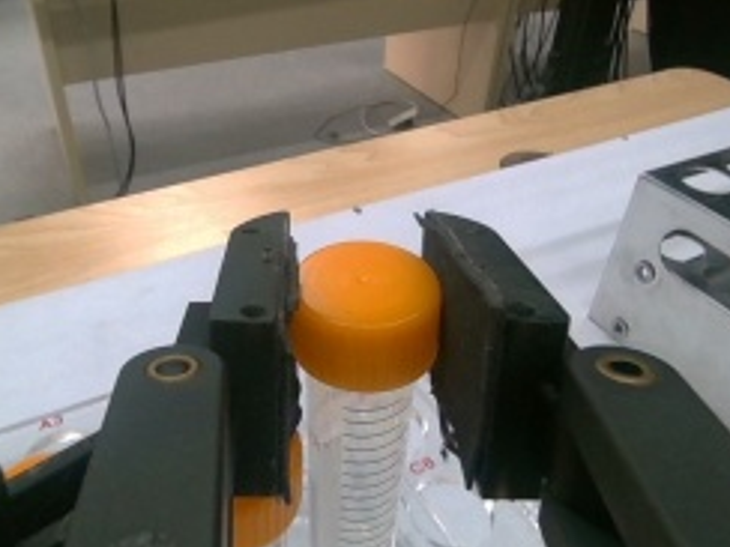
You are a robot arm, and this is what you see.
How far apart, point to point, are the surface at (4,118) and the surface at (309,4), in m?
1.14 m.
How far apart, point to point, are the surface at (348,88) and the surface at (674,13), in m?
1.12 m.
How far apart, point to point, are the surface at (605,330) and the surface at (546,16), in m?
1.67 m.
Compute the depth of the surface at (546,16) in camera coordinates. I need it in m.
1.76 m.
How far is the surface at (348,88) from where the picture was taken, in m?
2.21 m.
